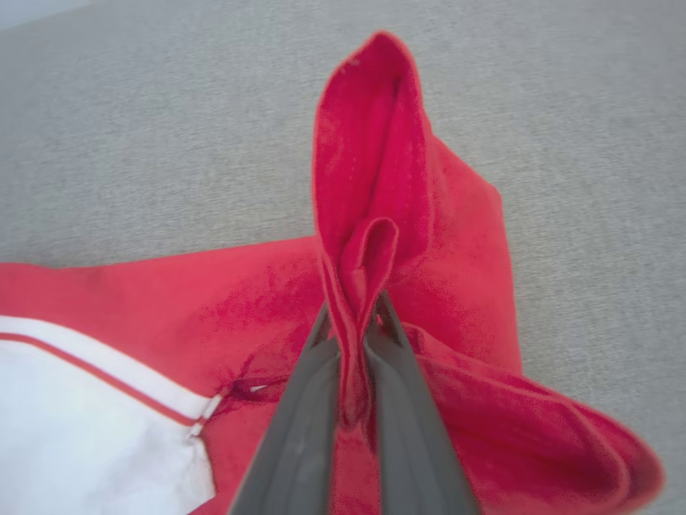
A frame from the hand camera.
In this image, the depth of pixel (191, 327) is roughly 18.5 cm.
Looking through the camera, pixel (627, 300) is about 16.8 cm away.
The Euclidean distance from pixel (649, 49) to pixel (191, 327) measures 33.9 cm.
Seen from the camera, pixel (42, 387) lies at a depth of 18.2 cm.
